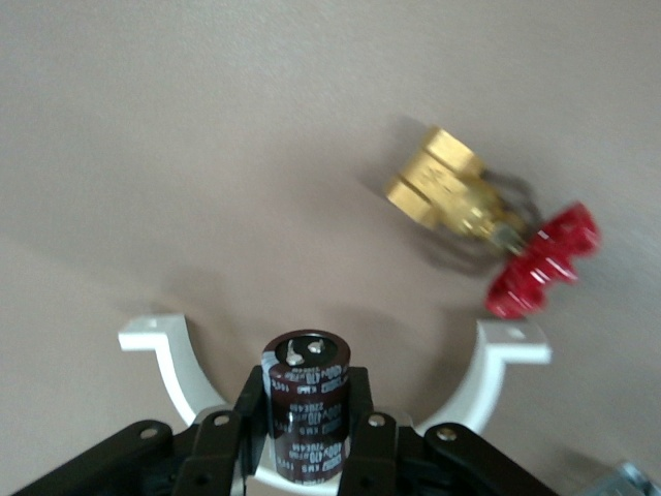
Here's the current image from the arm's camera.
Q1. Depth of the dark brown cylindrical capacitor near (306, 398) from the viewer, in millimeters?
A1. 125 mm.

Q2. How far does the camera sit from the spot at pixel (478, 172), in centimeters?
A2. 15.7 cm.

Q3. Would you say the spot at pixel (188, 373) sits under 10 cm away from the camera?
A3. No.

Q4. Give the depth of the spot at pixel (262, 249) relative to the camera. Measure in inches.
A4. 7.7 in.

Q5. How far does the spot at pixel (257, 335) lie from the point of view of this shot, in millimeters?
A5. 210 mm.

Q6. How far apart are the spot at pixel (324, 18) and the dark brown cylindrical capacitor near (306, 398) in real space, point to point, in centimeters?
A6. 14.7 cm.

